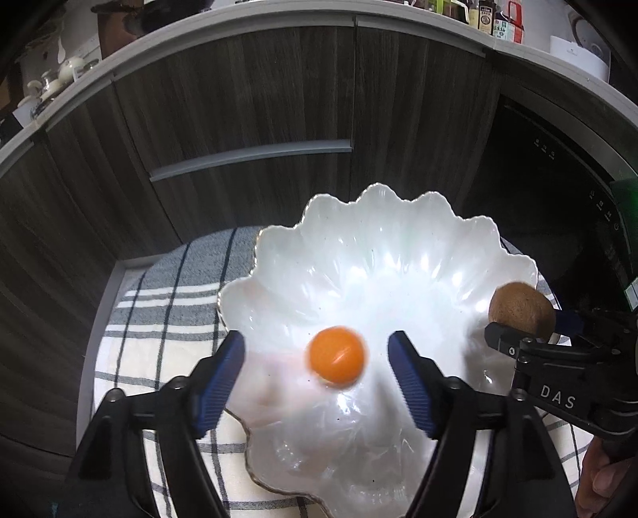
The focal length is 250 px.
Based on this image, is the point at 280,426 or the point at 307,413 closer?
the point at 280,426

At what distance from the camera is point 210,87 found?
0.410 m

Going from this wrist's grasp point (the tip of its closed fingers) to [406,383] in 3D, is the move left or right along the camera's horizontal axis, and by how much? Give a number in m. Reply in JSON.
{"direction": "right", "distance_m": 0.038}

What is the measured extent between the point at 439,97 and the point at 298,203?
518 millimetres

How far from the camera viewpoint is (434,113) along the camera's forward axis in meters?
0.496

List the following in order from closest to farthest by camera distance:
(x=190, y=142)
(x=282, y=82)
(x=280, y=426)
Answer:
1. (x=280, y=426)
2. (x=282, y=82)
3. (x=190, y=142)

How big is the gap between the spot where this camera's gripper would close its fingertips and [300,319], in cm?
8.3

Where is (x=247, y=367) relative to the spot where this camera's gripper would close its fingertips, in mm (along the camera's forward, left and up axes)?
(27, 48, -33)

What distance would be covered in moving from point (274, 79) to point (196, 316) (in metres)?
0.516

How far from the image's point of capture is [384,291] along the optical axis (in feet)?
0.774

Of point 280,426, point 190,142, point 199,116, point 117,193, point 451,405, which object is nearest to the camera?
point 451,405

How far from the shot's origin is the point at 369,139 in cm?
56.7

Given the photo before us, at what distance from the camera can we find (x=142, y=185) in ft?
1.889

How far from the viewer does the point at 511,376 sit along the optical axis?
157 millimetres

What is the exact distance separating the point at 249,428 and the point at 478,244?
255mm

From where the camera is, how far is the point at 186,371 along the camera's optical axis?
19.4 cm

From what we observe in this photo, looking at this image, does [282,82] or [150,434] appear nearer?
[150,434]

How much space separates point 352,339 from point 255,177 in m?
0.583

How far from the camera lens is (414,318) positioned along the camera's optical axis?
0.218 metres

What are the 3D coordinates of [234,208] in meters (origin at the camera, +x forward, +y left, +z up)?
(0.705, 0.250, 0.190)

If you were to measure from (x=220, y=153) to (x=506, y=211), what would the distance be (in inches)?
31.13

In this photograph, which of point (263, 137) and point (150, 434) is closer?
point (150, 434)

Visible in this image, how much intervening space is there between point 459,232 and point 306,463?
0.245 metres

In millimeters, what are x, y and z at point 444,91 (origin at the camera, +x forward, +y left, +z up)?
(440, -330, 461)

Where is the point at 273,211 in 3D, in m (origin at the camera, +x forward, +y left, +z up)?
(0.734, 0.131, 0.184)

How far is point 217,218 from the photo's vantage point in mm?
729

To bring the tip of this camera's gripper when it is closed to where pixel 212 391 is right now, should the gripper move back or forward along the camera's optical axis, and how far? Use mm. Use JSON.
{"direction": "back", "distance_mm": 57}
